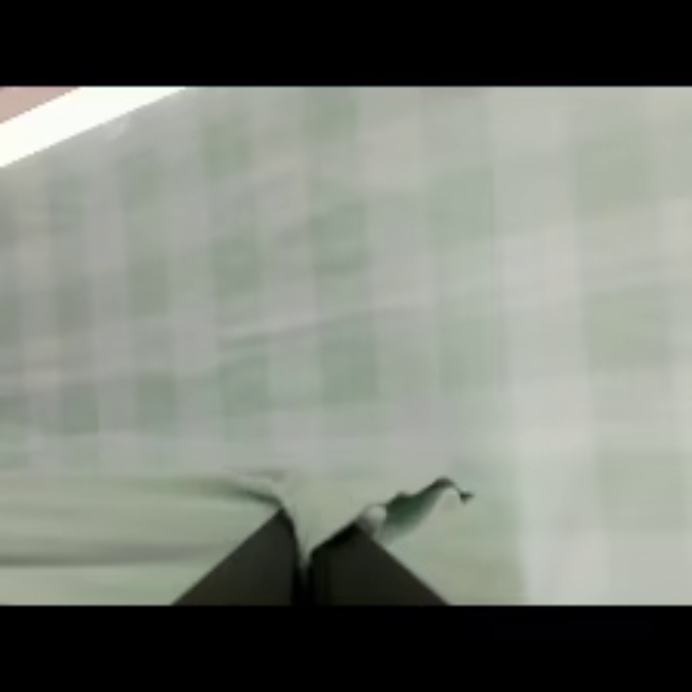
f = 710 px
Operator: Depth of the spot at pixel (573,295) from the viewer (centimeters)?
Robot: about 37.6 cm
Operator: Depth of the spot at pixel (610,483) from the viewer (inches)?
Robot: about 14.3 in
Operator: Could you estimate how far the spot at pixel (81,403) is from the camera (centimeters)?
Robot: about 53.9 cm
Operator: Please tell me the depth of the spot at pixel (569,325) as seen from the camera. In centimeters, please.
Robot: about 37.6 cm
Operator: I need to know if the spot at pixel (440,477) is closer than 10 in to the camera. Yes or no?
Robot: no
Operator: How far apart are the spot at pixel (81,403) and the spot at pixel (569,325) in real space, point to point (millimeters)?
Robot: about 353 mm
